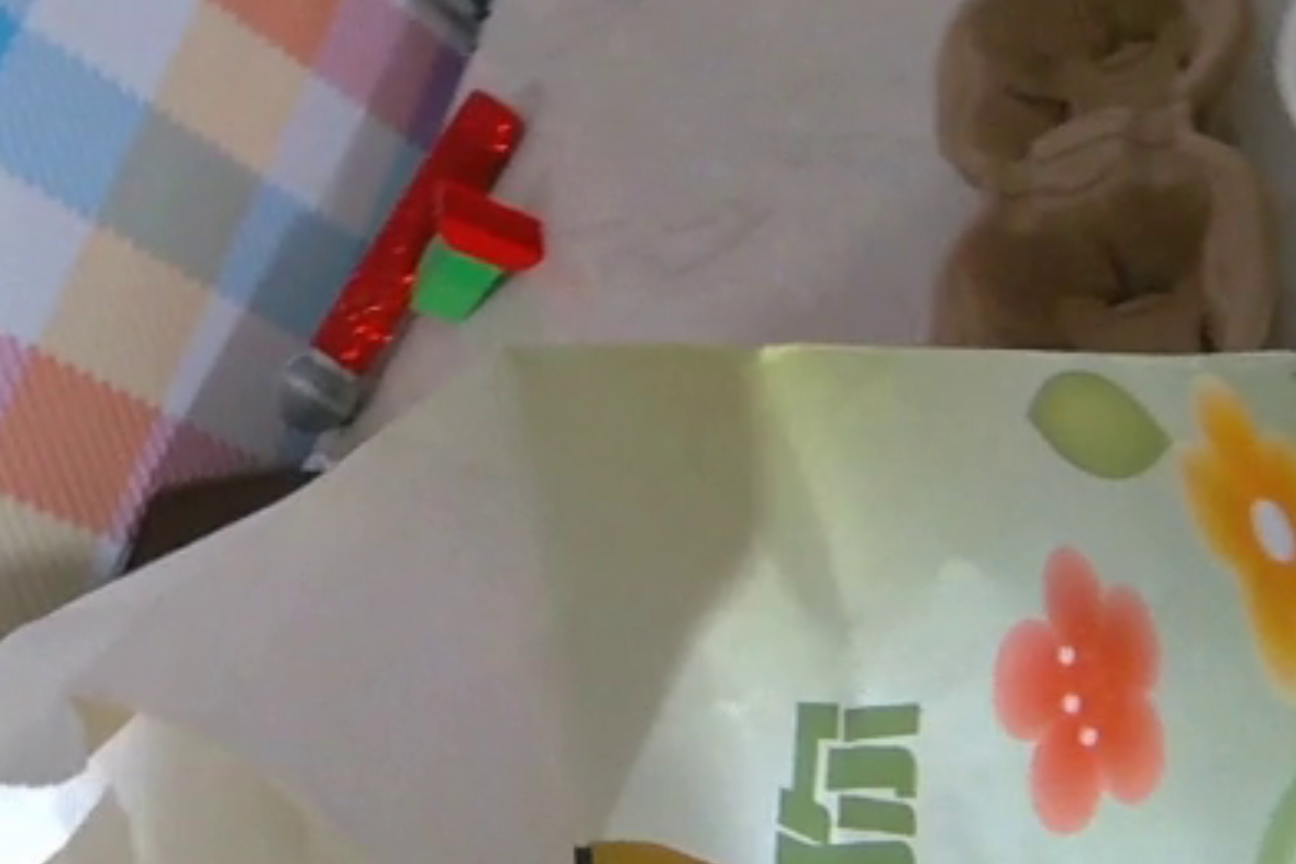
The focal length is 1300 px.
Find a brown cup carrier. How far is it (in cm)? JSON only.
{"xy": [1093, 57], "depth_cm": 48.2}
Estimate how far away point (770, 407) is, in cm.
13.7
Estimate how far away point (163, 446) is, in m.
0.827
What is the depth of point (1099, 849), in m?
0.164
